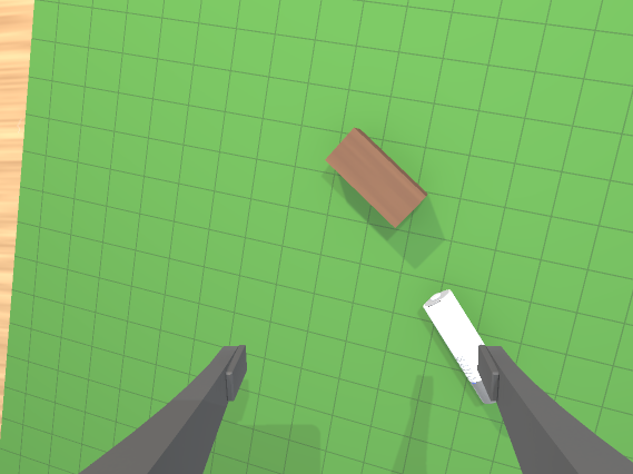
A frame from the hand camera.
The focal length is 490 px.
The gap from the gripper tips to the block seen at (376, 177) is around 8.1 cm.
The lateral and vertical move bringing the gripper in line with the spot at pixel (137, 0) is 11.0 cm to the left and 12.9 cm up.
Ignoring sideways offset, the battery seen at (457, 336) is ahead of the fingertips along the approach axis by 5.0 cm.
The sideways correction needed to align the end effector with the battery seen at (457, 336) is 4.1 cm to the right.
The side of the gripper that the spot at pixel (218, 334) is on is the left.
The axial distance from the jaws to the spot at pixel (137, 0) is 10.9 cm.
